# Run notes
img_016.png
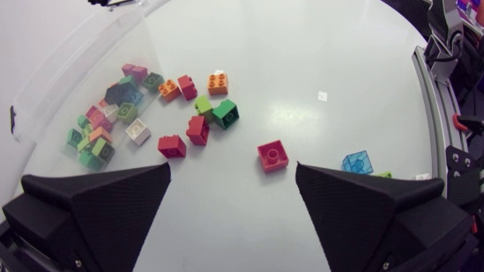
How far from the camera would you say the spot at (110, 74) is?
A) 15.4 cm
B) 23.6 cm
B

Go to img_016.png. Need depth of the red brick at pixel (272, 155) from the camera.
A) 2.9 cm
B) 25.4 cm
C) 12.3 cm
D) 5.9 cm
B

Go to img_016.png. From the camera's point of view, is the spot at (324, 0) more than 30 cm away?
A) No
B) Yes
B

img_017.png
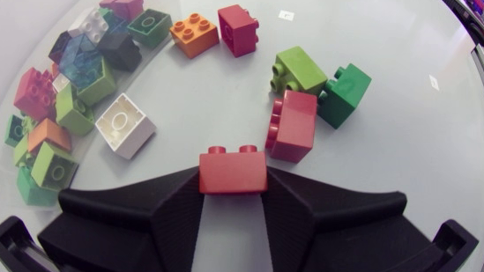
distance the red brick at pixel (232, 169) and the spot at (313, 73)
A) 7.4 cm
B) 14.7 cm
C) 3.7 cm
A

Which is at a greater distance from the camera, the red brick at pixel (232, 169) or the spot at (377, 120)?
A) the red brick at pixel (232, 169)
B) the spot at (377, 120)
B

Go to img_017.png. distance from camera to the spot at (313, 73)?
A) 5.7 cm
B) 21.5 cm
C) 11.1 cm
C

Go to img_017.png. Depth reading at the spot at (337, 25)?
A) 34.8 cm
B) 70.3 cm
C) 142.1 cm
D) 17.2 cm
D

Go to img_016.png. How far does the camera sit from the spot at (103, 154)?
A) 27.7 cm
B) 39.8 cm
A

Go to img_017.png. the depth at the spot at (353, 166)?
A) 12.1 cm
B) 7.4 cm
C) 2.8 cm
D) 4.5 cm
A

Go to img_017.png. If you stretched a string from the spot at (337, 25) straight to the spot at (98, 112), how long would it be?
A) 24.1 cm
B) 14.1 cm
A

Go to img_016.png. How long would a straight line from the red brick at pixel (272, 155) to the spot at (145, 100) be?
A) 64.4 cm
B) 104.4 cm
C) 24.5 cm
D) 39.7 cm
C

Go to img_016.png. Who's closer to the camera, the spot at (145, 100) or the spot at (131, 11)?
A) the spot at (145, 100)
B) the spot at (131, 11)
B

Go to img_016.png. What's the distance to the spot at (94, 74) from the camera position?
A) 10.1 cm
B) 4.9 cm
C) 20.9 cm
C

